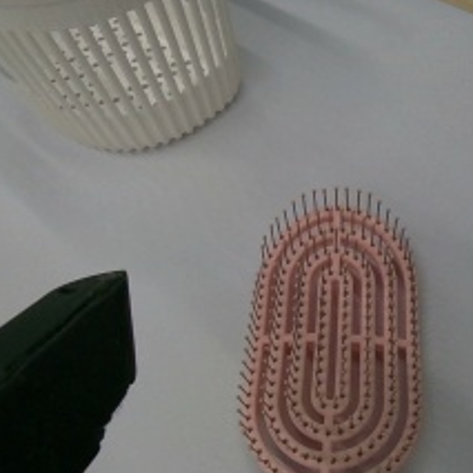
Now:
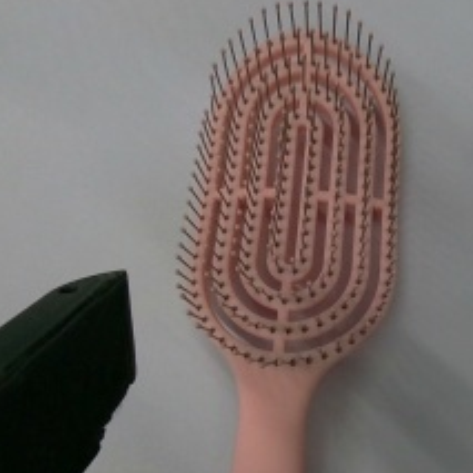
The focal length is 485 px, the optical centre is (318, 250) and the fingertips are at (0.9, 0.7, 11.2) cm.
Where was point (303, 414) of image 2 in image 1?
out of view
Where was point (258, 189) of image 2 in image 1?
[301, 335]
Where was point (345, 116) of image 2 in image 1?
[370, 271]
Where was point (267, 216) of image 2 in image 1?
[310, 358]
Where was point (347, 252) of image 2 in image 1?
[379, 387]
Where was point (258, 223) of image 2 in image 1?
[302, 364]
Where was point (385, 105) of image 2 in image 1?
[402, 260]
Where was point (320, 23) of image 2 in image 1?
[347, 201]
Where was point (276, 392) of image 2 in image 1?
out of view
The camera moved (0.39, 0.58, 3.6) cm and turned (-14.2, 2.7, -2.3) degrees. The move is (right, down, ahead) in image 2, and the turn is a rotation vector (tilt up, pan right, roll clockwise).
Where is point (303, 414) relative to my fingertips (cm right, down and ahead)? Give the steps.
Same point in image 1: out of view, so can't triangulate
Depth by eye: about 14.2 cm
Right of the camera = (x - centre x) * depth / focal length = (303 - 318) * 14.2 / 485 = -0.4 cm
Down from the camera = (y - centre y) * depth / focal length = (414 - 250) * 14.2 / 485 = 4.8 cm
From the fingertips = (right, down, depth) - fingertips = (-0.4, 4.8, 14.2) - (0.9, 0.7, 11.2) = (-1.3, 4.1, 3.0) cm
Between the fingers? no
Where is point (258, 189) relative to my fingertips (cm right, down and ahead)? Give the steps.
Same point in image 1: (301, 335)
Lens distortion: small
With the camera's turn undone = (301, 335) rotated by (14.2, -2.7, 2.3) degrees = (277, 213)
Disparity in y = 213 - 189 = 24 px
Pixels from centre = 213 - 250 = -37 px
Depth = (focal length * move down - pixels from centre * move ahead) / disparity = (485 * 0.58 - (-37) * 3.6) / 24 = (281.3 - (-133.2)) / 24 = 414.5 / 24 = 17.3 cm
Right of the camera = (x - centre x) * depth / focal length = (258 - 318) * 17.3 / 485 = -2.1 cm
Down from the camera = (y - centre y) * depth / focal length = (189 - 250) * 17.3 / 485 = -2.2 cm
From the fingertips = (right, down, depth) - fingertips = (-2.1, -2.2, 17.3) - (0.9, 0.7, 11.2) = (-3.0, -2.9, 6.1) cm
Between the fingers? no
